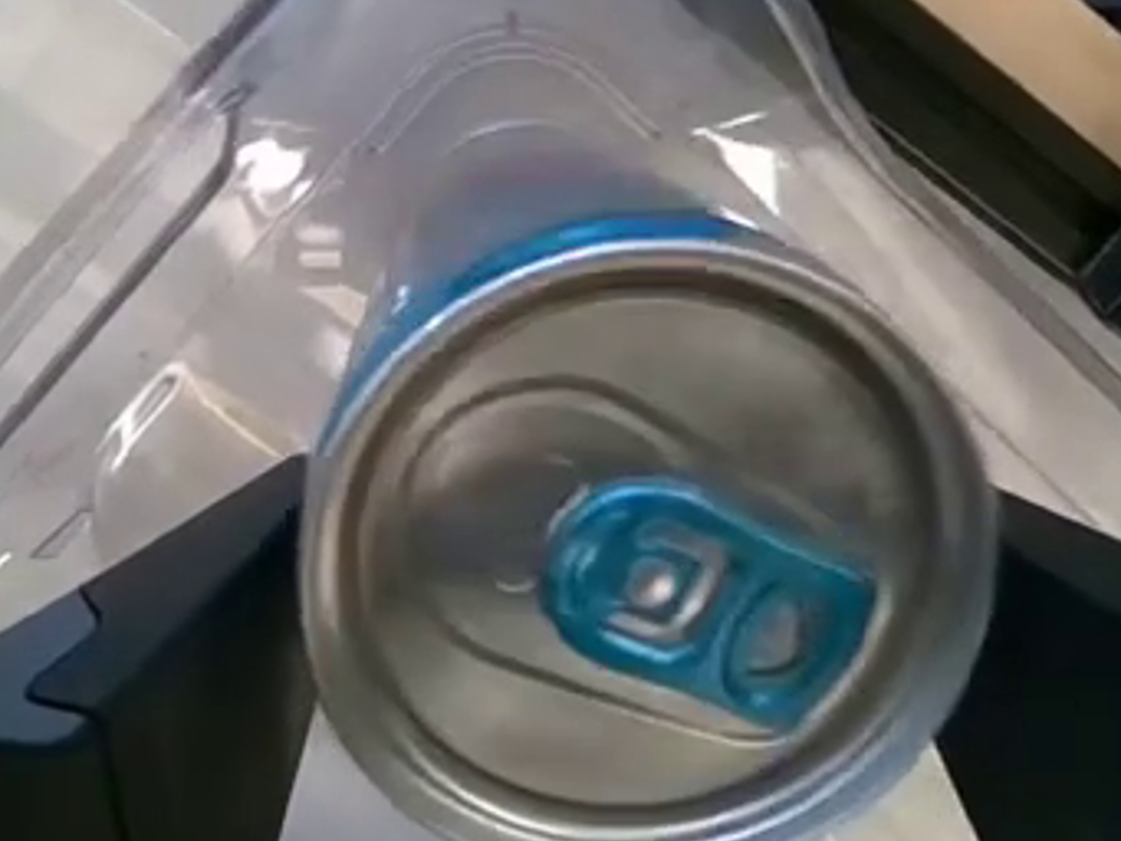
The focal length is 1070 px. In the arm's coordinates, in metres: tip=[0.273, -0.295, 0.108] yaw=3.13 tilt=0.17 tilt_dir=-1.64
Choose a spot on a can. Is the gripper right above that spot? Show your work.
Can: pixel (645, 530)
Going straight down, the gripper lands at: (618, 495)
Gap right in the picture: about -0.001 m
Gap up in the picture: about 0.009 m, after correcting for the viewing angle (in raw pixels, the point is below the landing spot)
Picture right, in the arm's axes = (cos(yaw), sin(yaw)) = (cos(3.13), sin(3.13)) = (-1.000, 0.012)
Picture up, in the arm's axes = (-sin(yaw), cos(yaw)) = (-0.012, -1.000)
Move = gap right * picture right + gap up * picture up = -0.001 * (-1.000, 0.012) + 0.009 * (-0.012, -1.000) = (0.001, -0.009) m
Goal = tip + move = (0.273, -0.295) + (0.001, -0.009) = (0.274, -0.304) m
Distance to move = sqrt(0.001^2 + (-0.009)^2) = 0.009 m
Lined up (within 0.02 m)? 0.009 < 0.02, so yes
